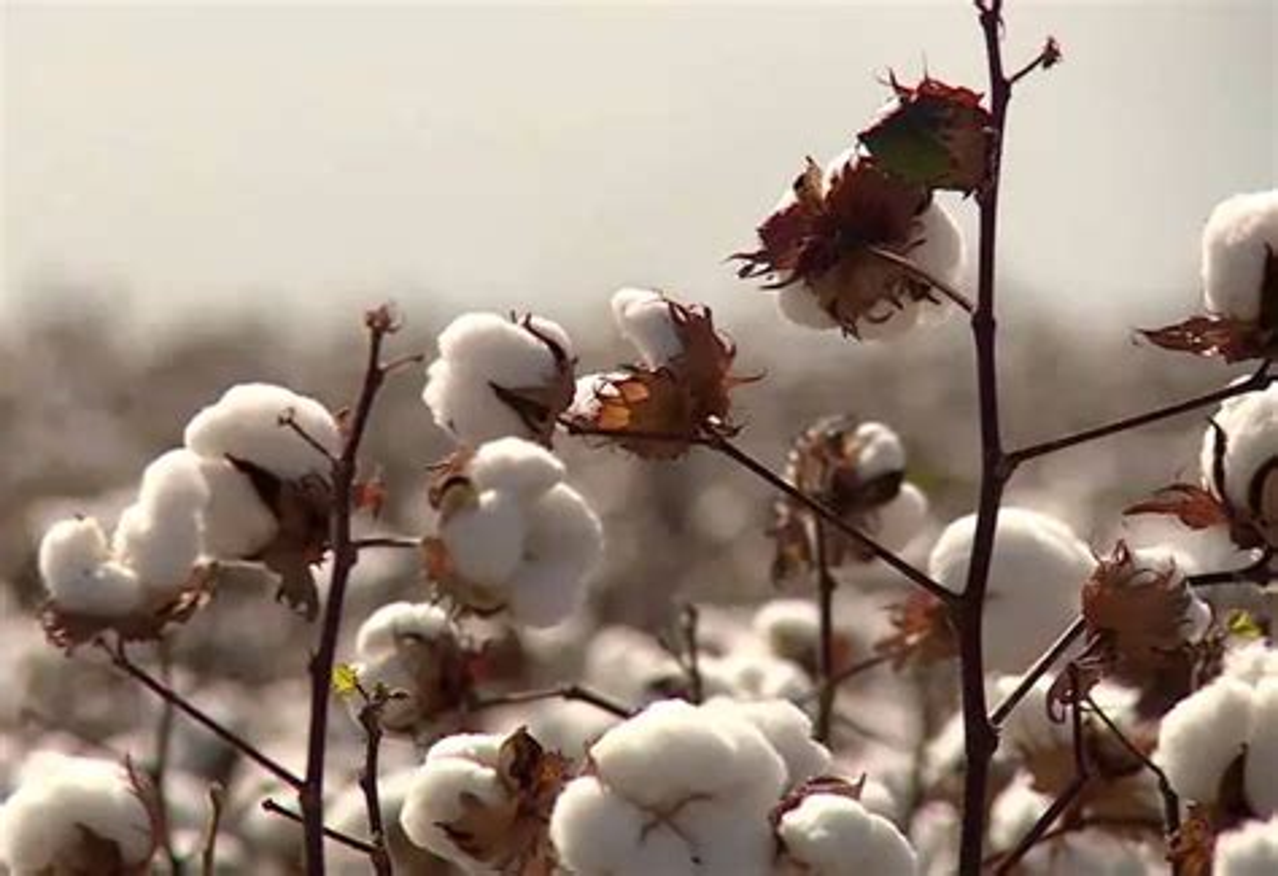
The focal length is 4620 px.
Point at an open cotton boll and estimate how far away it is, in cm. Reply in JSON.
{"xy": [1017, 583], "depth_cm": 168.6}
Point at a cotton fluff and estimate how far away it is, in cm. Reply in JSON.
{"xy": [521, 535], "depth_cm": 159.5}
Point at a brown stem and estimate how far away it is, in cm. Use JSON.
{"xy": [341, 583], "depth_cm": 153.8}
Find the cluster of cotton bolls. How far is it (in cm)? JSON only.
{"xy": [187, 513], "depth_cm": 163.8}
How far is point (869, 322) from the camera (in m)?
1.532
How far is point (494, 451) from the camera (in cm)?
158.8
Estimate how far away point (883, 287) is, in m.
1.515
